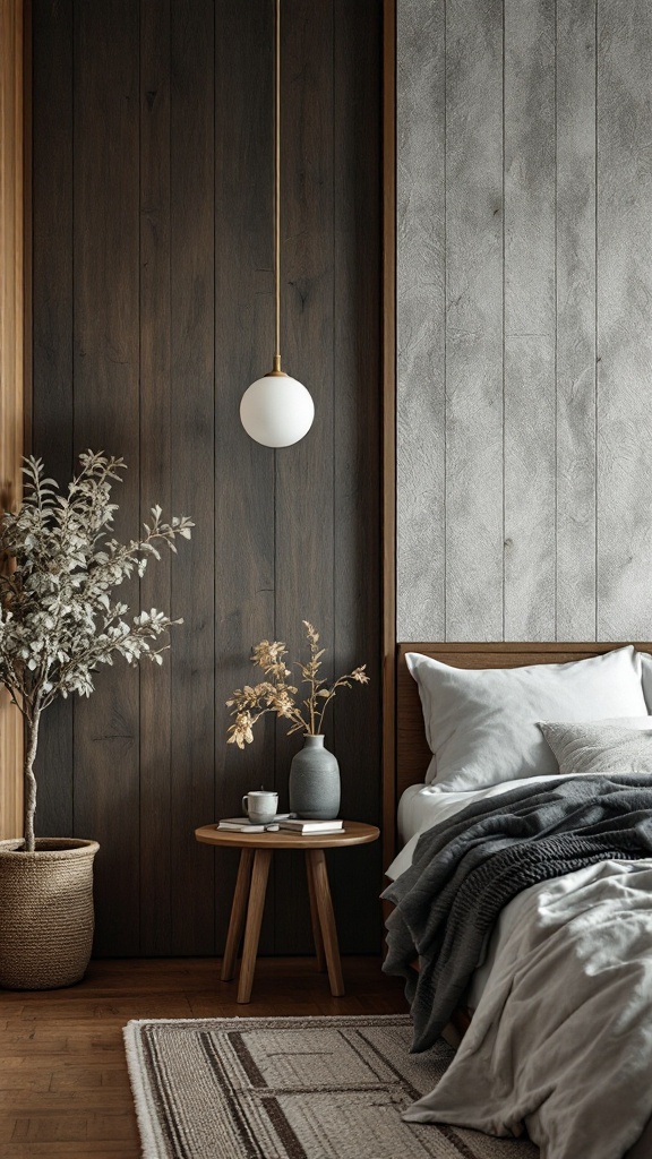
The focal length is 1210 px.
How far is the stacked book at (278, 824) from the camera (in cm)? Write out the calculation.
Endpoints: (219, 821), (343, 827)
Real size: about 35.5 cm
Size in the image = sqrt((343 - 219)^2 + (827 - 821)^2) = 124 px
Depth = focal length * real size / size in the image = 1210 * 35.5 / 124 = 346.4 cm
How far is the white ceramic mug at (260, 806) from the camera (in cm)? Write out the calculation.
Endpoints: (242, 806), (278, 806)
Real size: about 10.2 cm
Size in the image = 278 - 242 = 36 px
Depth = focal length * real size / size in the image = 1210 * 10.2 / 36 = 342.8 cm
